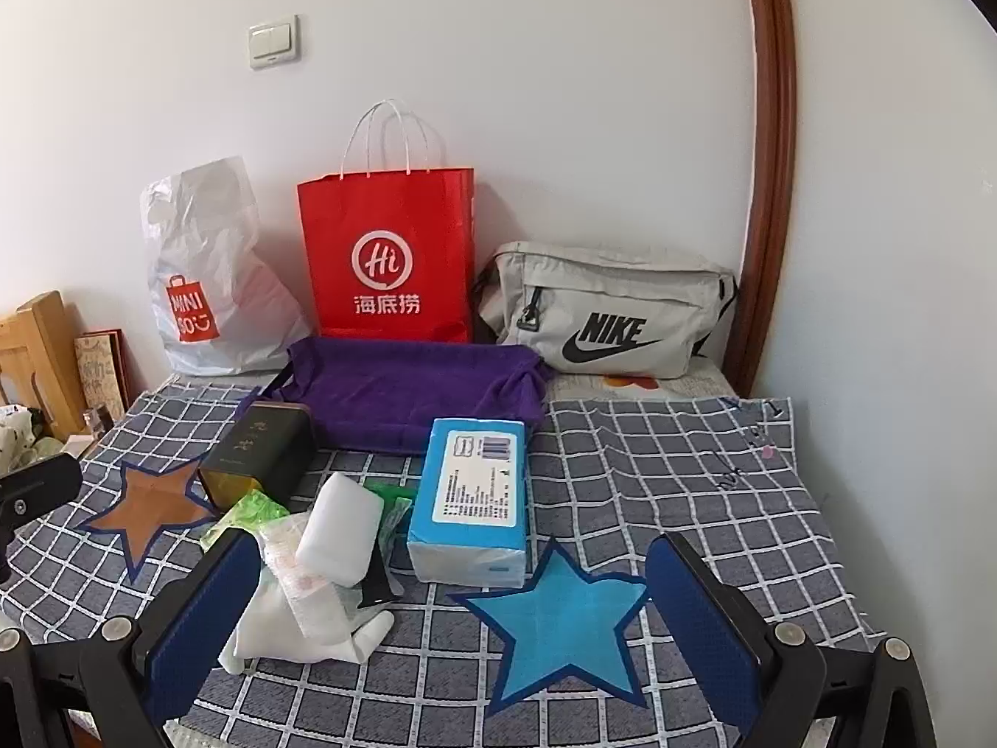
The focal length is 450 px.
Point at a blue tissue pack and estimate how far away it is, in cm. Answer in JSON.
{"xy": [466, 534], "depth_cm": 32.8}
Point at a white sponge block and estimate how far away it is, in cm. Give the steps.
Position in the image: (340, 534)
Endpoints: (309, 517), (374, 541)
Span in the image = √((374 - 309)² + (541 - 517)²) = 69 px
Real span ≈ 5.3 cm
Depth = focal length × real span / span in the image = 450 × 5.3 / 69 = 34.6 cm
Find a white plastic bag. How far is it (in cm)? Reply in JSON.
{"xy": [225, 315], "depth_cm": 56.5}
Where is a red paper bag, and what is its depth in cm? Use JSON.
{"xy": [389, 239], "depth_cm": 57.9}
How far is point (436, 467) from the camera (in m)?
0.394
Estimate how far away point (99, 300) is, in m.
0.782
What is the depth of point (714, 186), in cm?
60.1
